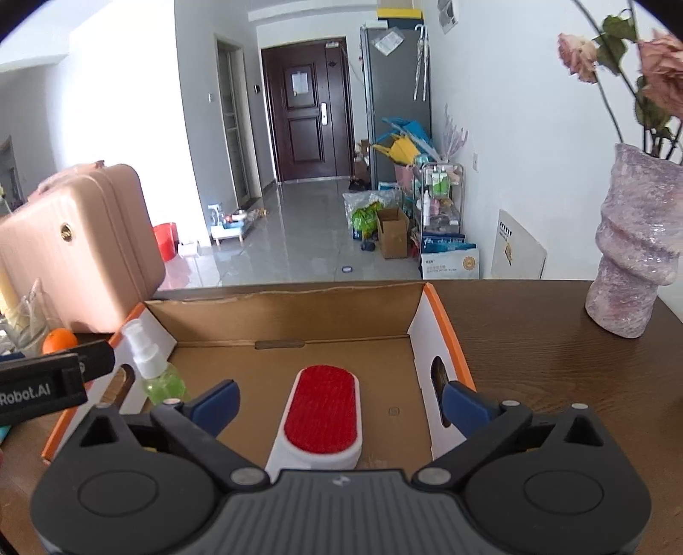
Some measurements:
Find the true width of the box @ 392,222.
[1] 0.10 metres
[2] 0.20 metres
2
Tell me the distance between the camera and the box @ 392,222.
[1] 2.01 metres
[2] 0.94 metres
1
